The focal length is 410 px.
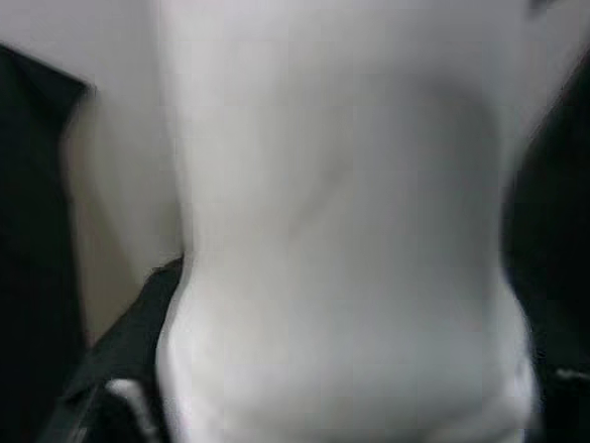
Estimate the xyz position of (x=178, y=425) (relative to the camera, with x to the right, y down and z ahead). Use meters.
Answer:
(-0.017, 0.030, 0.061)

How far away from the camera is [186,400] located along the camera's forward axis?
2.46 inches

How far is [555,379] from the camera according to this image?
2.33 inches

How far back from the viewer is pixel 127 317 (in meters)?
0.064

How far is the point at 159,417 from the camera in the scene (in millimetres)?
59

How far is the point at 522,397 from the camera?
0.207 ft

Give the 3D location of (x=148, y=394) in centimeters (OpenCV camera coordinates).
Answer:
(-2.1, 2.5, 5.9)

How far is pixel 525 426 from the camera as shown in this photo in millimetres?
60

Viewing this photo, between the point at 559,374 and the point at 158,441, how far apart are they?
5.8cm

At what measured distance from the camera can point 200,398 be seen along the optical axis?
62mm

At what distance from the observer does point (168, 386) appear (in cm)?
6.1

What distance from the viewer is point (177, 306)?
0.226ft

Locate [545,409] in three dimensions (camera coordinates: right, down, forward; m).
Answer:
(0.036, 0.027, 0.059)
